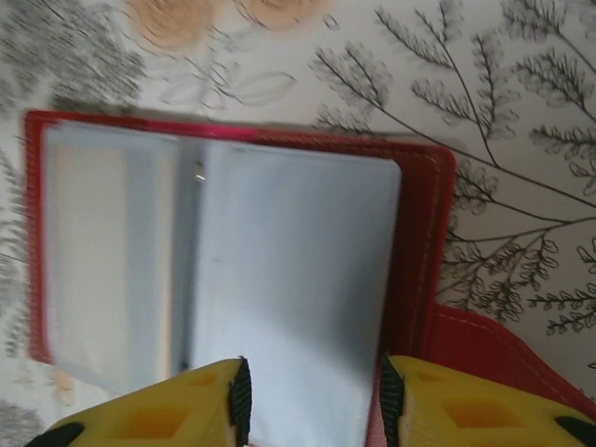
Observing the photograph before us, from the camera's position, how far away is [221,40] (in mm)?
127

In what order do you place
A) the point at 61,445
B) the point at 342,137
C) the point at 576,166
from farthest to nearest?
the point at 342,137 → the point at 576,166 → the point at 61,445

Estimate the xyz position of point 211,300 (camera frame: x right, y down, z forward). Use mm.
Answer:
(-27, 24, 128)

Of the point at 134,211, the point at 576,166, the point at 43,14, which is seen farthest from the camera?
the point at 43,14

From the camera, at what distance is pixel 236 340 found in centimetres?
12.5

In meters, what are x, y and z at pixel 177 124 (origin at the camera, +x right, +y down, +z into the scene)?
(-0.040, -0.033, 0.135)

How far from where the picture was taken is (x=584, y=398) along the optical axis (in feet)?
0.310

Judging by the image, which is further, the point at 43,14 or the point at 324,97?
the point at 43,14

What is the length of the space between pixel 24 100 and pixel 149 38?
72 millimetres

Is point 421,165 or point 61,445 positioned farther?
point 421,165

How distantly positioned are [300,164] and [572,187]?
0.067m

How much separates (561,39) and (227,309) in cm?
11.3

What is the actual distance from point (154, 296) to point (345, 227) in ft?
0.239

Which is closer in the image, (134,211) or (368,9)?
(368,9)

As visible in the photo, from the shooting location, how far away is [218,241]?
124 millimetres

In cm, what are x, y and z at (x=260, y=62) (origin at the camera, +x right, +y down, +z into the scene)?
(-1.1, -4.9, 12.2)

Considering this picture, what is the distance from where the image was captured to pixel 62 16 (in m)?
0.156

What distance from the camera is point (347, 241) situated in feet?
0.345

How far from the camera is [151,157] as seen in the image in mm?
130

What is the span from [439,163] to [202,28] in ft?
0.285

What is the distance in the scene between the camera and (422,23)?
0.333ft

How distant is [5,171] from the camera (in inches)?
7.10

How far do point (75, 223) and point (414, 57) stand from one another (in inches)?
5.06
